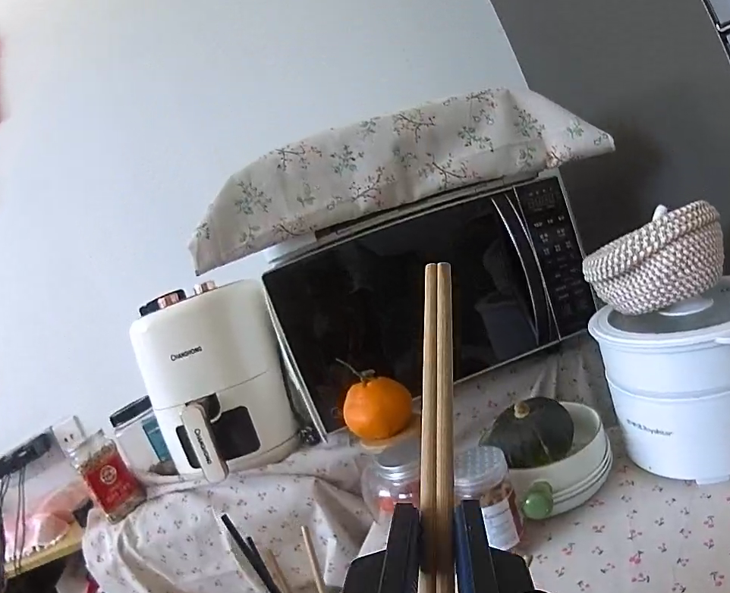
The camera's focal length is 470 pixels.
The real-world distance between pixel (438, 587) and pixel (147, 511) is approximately 29.0 inches.
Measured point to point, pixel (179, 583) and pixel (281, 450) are 11.3 inches apart.
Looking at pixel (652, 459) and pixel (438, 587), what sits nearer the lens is pixel (438, 587).
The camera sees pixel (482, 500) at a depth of 15.5 inches.
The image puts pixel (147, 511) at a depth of 26.0 inches.
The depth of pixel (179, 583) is 23.9 inches.
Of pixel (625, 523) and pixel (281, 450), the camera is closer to pixel (625, 523).
